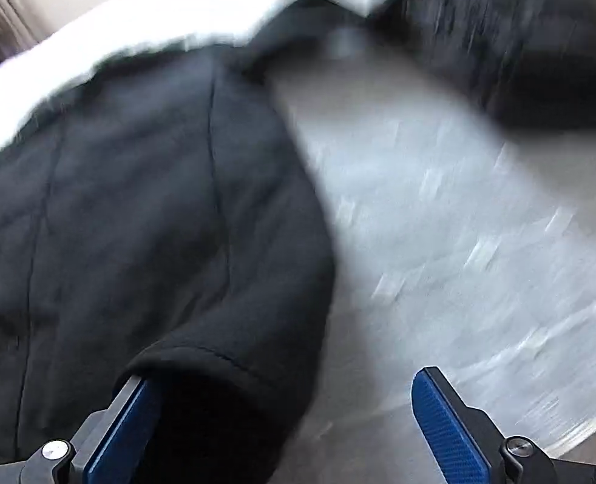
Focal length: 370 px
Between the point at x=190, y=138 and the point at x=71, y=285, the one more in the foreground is the point at x=71, y=285.
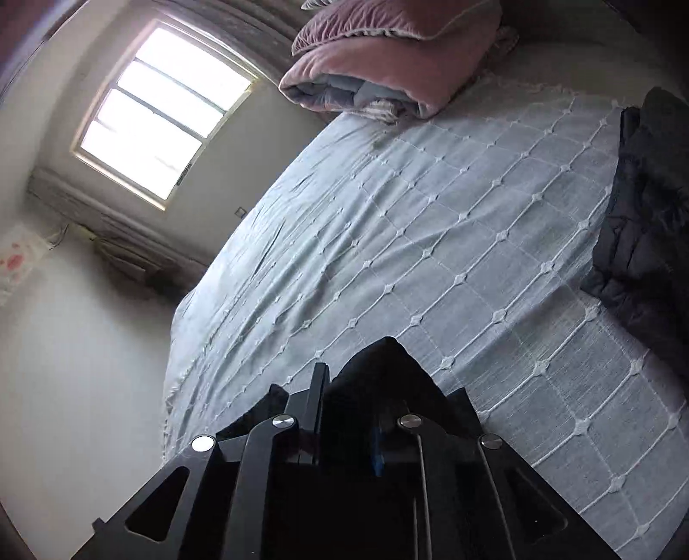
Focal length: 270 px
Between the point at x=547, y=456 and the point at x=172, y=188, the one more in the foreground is the point at x=547, y=456.
